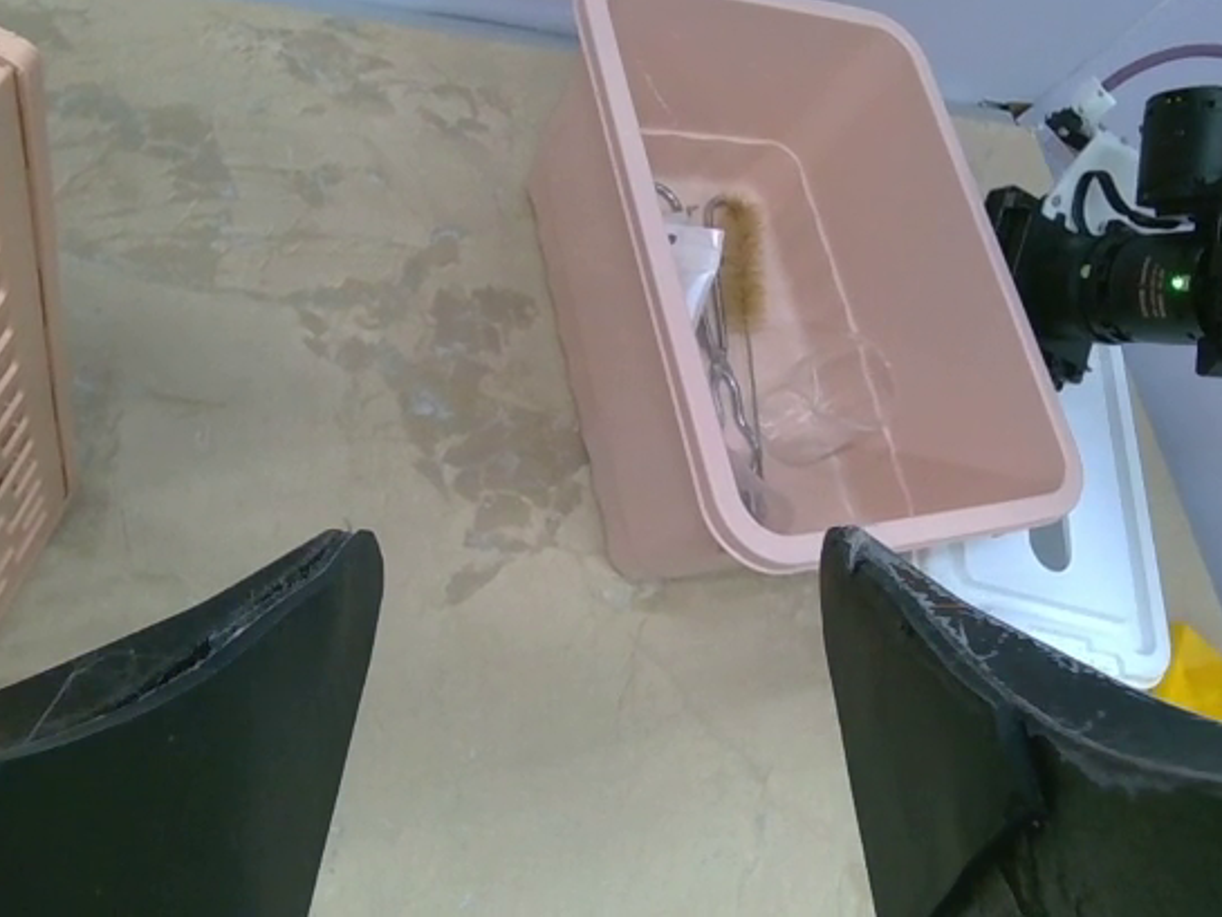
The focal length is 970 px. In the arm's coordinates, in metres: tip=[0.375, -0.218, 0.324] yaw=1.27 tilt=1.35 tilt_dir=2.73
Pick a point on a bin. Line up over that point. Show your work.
Bin: at (736, 10)
Spot straight below the gripper: (290, 768)
Error right in the picture ≈ 0.136 m
Error up in the picture ≈ 0.357 m
Picture right, in the arm's axes = (cos(yaw), sin(yaw)) = (cos(1.27), sin(1.27)) = (0.296, 0.955)
Picture up, in the arm's axes = (-sin(yaw), cos(yaw)) = (-0.955, 0.296)
Move = error right × picture right + error up × picture up = 0.136 × (0.296, 0.955) + 0.357 × (-0.955, 0.296) = (-0.301, 0.236) m
Goal = tip + move = (0.375, -0.218) + (-0.301, 0.236) = (0.074, 0.018) m
Length of the move = √((-0.301)² + 0.236²) = 0.382 m
Already lined up (within 0.02 m)? 0.382 ≥ 0.02, so no
